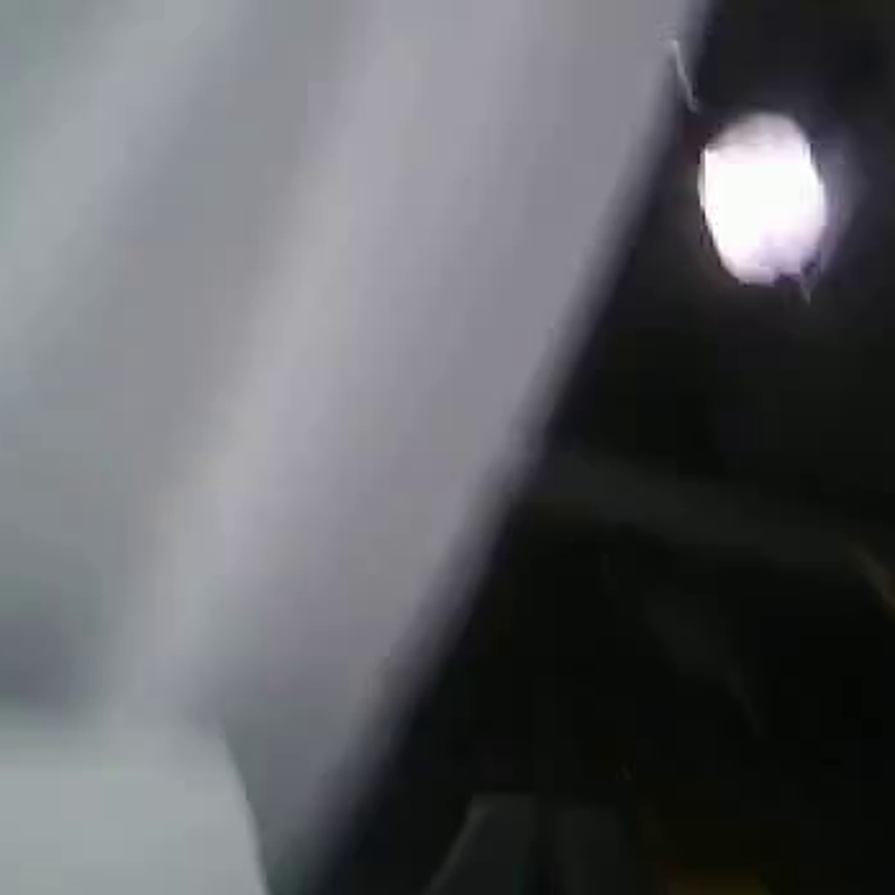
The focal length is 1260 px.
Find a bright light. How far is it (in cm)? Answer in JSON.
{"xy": [765, 193], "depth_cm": 129.7}
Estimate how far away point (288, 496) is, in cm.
89.9
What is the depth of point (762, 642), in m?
1.932
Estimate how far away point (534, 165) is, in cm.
87.4
